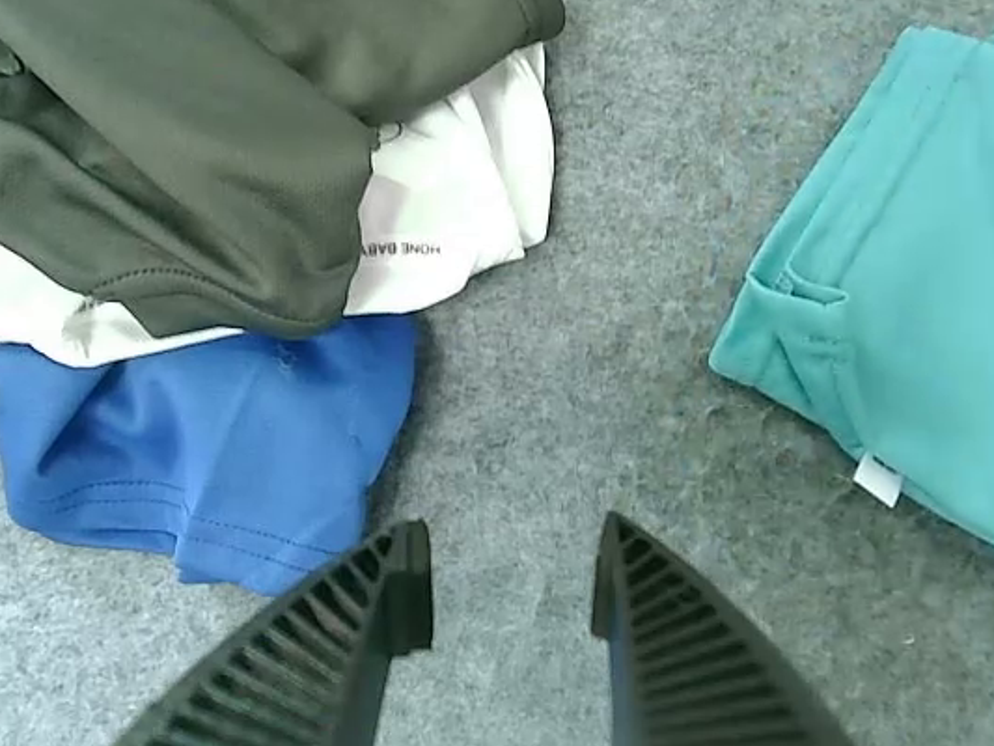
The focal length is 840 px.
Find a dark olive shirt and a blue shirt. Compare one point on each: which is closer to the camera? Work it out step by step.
Dark olive shirt: at (204, 110), depth ≈ 22.9 cm
Blue shirt: at (204, 435), depth ≈ 25.3 cm
Compare the depths: 22.9 < 25.3
Closer to the camera: dark olive shirt
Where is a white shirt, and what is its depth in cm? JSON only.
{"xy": [454, 183], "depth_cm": 27.2}
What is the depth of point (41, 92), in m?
0.246
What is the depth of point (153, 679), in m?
0.280
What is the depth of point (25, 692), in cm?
28.1
